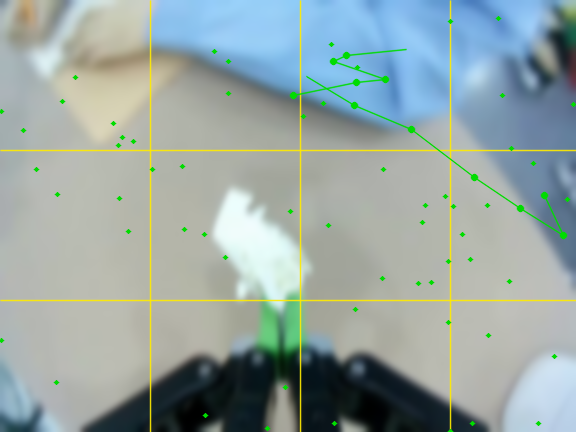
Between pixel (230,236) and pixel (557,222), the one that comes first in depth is pixel (230,236).
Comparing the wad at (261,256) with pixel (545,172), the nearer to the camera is the wad at (261,256).
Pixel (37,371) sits 289 mm from the camera.
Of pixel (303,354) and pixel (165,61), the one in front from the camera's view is pixel (303,354).
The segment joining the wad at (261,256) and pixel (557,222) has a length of 1493 mm.
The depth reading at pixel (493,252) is 305 mm.
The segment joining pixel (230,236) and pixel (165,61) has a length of 268 mm.
